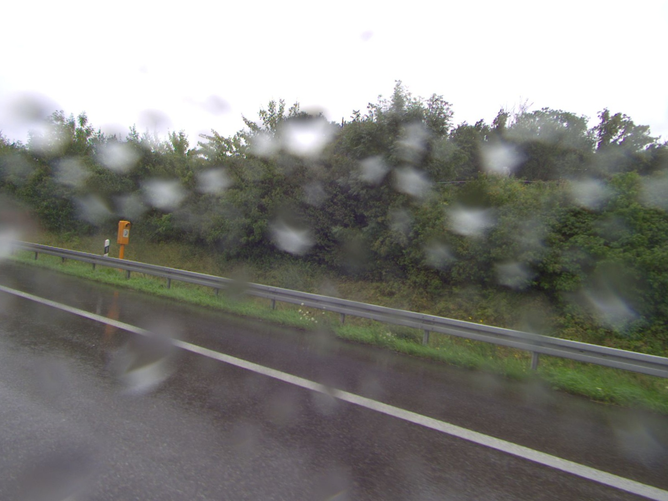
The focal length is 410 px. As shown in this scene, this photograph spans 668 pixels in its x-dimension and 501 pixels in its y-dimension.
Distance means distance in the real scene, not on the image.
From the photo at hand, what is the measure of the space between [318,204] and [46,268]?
1038 cm

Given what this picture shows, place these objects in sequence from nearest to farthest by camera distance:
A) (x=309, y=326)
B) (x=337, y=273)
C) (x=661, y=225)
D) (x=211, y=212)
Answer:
(x=309, y=326), (x=661, y=225), (x=337, y=273), (x=211, y=212)

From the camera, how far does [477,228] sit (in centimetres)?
1149

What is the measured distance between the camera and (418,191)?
13333mm

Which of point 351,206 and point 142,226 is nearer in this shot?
point 351,206

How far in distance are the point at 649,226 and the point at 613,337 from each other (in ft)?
8.84

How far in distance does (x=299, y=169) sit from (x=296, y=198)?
1.29 metres

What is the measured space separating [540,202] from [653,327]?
3.83 meters

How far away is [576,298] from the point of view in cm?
1080

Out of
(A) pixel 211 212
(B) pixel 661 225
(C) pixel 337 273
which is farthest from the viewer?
(A) pixel 211 212

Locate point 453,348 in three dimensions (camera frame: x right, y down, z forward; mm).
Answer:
(2439, 1944, 8538)

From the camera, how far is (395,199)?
1341 centimetres

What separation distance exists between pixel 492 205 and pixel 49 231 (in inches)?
944

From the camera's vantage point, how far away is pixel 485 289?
39.3 feet

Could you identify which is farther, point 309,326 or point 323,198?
point 323,198

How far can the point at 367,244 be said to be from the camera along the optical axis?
1446 cm

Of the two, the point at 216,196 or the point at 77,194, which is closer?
the point at 216,196

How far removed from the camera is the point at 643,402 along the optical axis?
6.58 m

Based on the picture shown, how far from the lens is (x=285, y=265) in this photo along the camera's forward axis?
1515cm

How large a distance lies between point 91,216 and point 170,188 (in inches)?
256

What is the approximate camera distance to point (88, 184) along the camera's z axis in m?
19.2

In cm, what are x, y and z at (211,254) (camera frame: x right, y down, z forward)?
(-516, 19, 1709)

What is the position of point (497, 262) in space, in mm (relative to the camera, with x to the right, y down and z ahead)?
(4477, 322, 11592)
